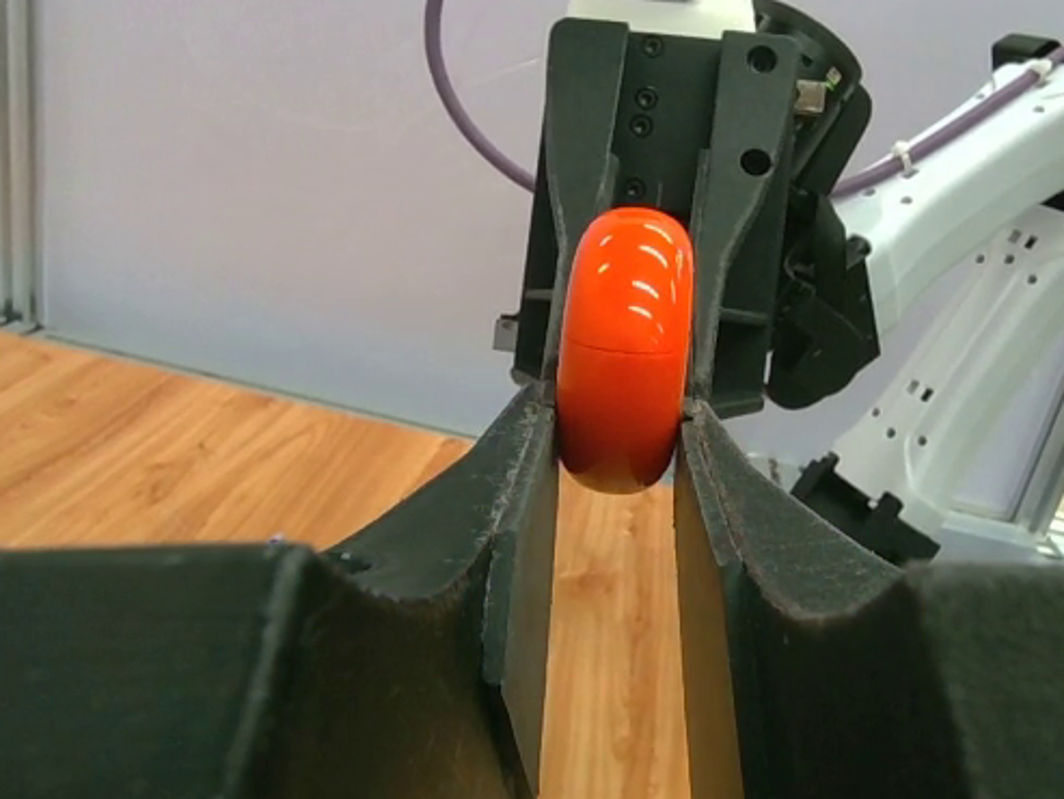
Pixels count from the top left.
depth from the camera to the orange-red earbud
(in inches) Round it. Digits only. 5
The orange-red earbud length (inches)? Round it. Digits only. 2
